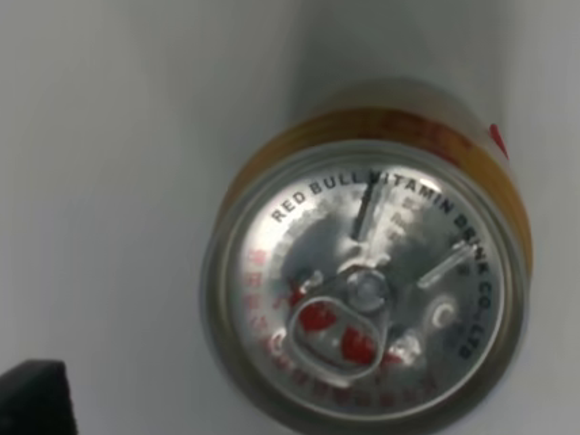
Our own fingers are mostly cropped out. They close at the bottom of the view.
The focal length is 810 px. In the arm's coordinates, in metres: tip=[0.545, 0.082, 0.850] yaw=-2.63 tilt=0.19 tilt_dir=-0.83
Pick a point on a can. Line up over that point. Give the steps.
Can: pixel (366, 278)
Where the gripper would land: (430, 350)
Offset right in the image ≈ -0.011 m
Offset up in the image ≈ 0.014 m
Image right, in the arm's axes = (cos(yaw), sin(yaw)) = (cos(-2.63), sin(-2.63)) = (-0.872, -0.490)
Image up, in the arm's axes = (-sin(yaw), cos(yaw)) = (0.490, -0.872)
Move = offset right × image right + offset up × image up = -0.011 × (-0.872, -0.490) + 0.014 × (0.490, -0.872) = (0.016, -0.007) m
Target = tip + move = (0.545, 0.082) + (0.016, -0.007) = (0.561, 0.075) m
Length of the move = √(0.016² + (-0.007)²) = 0.017 m
Lined up before the move (within 0.02 m)? 0.017 < 0.02, so yes
